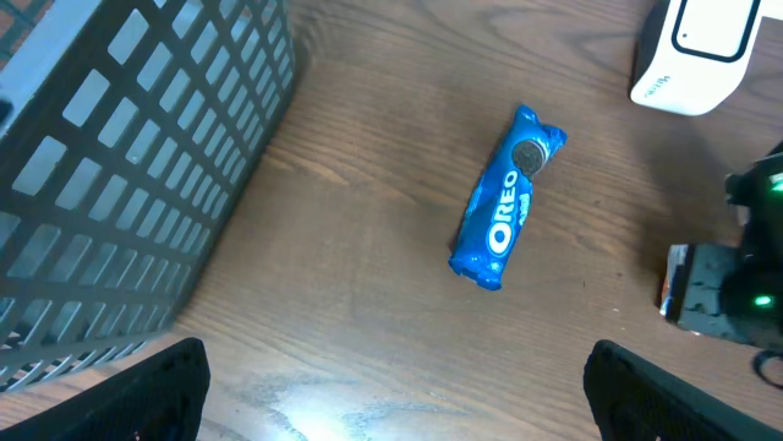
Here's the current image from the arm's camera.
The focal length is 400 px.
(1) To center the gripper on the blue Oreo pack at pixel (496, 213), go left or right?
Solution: Should be right.
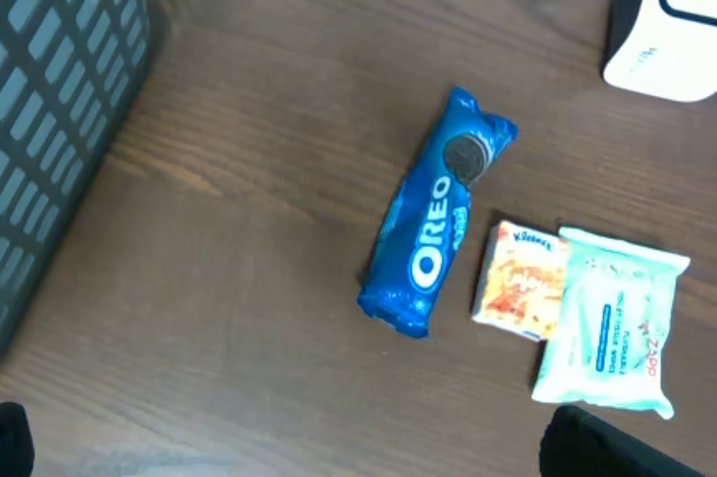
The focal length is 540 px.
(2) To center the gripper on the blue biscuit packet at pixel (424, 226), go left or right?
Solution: Should be right.
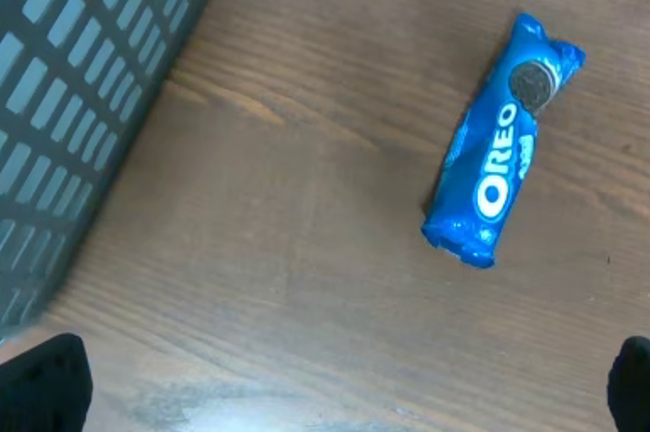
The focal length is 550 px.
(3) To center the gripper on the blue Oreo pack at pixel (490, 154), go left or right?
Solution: Should be right.
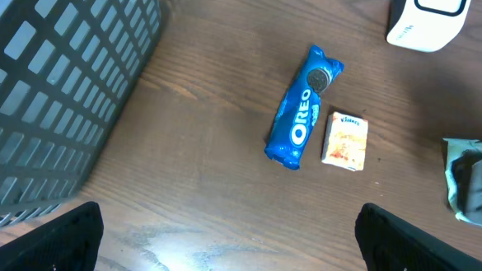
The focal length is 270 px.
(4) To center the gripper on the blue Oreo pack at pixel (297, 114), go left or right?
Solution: Should be right.
